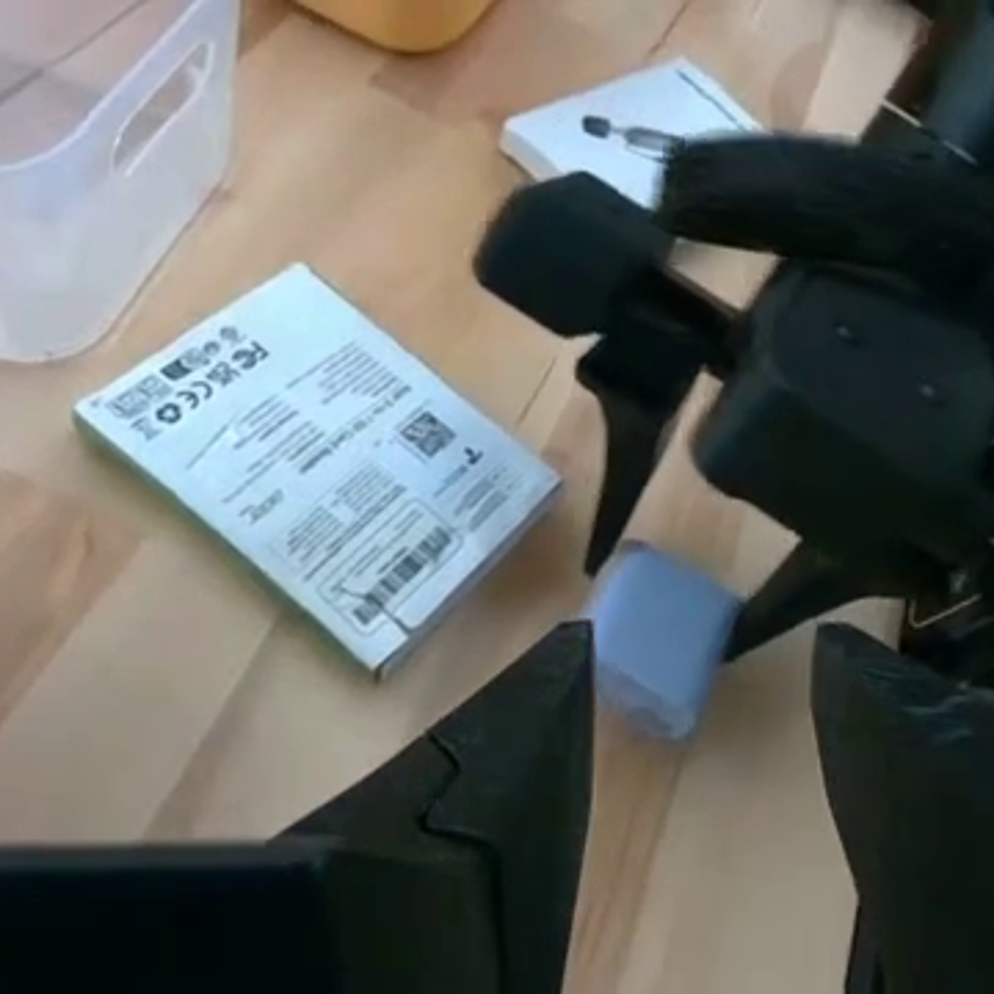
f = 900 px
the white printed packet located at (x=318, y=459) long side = 4.5 inches.
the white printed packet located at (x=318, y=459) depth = 9.9 inches.
